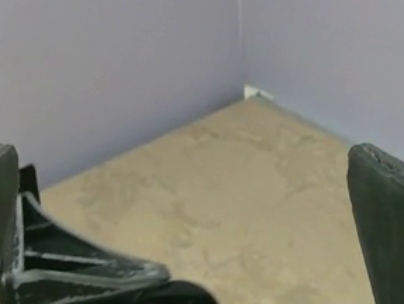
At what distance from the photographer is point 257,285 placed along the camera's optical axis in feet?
1.806

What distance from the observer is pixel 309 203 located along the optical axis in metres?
0.646

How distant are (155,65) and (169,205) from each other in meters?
0.235

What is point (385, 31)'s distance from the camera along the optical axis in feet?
2.133

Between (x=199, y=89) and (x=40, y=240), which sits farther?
(x=199, y=89)

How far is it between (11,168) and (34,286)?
6.11 inches

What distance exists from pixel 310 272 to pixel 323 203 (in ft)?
0.360

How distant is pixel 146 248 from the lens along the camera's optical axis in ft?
1.987

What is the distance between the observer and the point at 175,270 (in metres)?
0.574

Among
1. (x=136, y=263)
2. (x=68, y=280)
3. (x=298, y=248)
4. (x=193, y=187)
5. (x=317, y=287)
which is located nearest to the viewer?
(x=68, y=280)

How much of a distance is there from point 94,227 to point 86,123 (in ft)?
0.583

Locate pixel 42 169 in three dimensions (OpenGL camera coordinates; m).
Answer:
(-0.216, -0.023, -0.749)

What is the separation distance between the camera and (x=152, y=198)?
67.8cm

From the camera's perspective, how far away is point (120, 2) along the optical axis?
72.2cm

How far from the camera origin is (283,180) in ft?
2.254

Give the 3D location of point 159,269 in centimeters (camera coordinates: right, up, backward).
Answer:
(-2.3, -6.4, -30.9)

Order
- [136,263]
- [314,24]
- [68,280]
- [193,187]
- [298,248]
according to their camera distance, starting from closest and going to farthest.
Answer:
[68,280] → [136,263] → [298,248] → [193,187] → [314,24]

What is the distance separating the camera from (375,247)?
13.3cm

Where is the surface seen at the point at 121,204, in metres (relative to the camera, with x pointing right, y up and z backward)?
(-0.097, -0.062, -0.672)

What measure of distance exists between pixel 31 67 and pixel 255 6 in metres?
0.348

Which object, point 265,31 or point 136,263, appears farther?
point 265,31

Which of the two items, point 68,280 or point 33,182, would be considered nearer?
point 68,280

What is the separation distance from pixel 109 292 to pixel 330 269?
31.9cm
